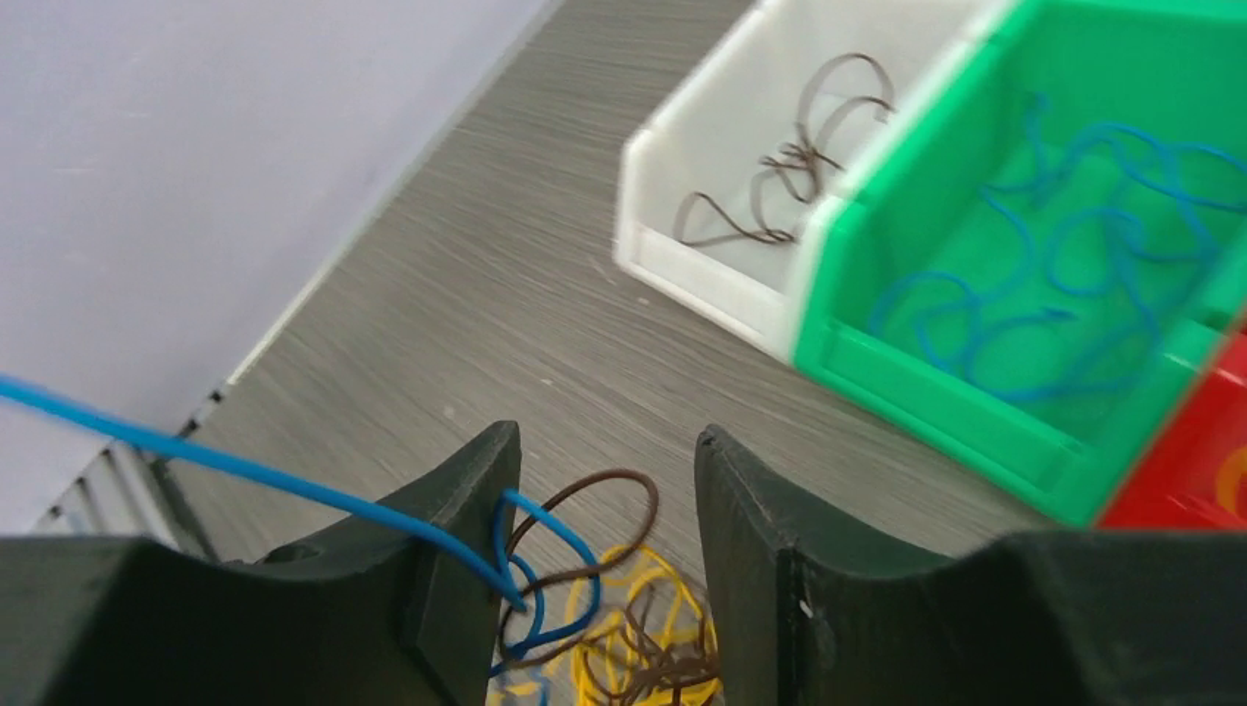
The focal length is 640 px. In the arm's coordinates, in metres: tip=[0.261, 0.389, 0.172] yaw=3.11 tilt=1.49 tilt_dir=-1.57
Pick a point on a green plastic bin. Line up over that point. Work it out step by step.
Green plastic bin: at (1131, 62)
Spot straight below the gripper: (761, 597)
Offset right in the picture ≈ 0.187 m
Offset up in the picture ≈ 0.167 m
Picture right, in the arm's axes = (cos(yaw), sin(yaw)) = (cos(3.11), sin(3.11)) = (-1.000, 0.032)
Picture up, in the arm's axes = (-sin(yaw), cos(yaw)) = (-0.032, -1.000)
Move = offset right * picture right + offset up * picture up = 0.187 * (-1.000, 0.032) + 0.167 * (-0.032, -1.000) = (-0.192, -0.161) m
Target = tip + move = (0.261, 0.389) + (-0.192, -0.161) = (0.069, 0.228) m
Length of the move = sqrt((-0.192)^2 + (-0.161)^2) = 0.251 m
Lined up to begin with (within 0.02 m)? 0.251 >= 0.02, so no
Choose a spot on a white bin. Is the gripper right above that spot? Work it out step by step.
White bin: at (725, 118)
Spot straight below the gripper: (761, 597)
Offset right in the picture ≈ 0.028 m (measured in the arm's xy plane; from this camera angle, the point appears left of the landing spot)
Offset up in the picture ≈ 0.232 m
Picture right, in the arm's axes = (cos(yaw), sin(yaw)) = (cos(3.11), sin(3.11)) = (-1.000, 0.032)
Picture up, in the arm's axes = (-sin(yaw), cos(yaw)) = (-0.032, -1.000)
Move = offset right * picture right + offset up * picture up = 0.028 * (-1.000, 0.032) + 0.232 * (-0.032, -1.000) = (-0.035, -0.231) m
Target = tip + move = (0.261, 0.389) + (-0.035, -0.231) = (0.226, 0.158) m
Length of the move = sqrt((-0.035)^2 + (-0.231)^2) = 0.234 m
Lined up (within 0.02 m)? 0.234 >= 0.02, so no
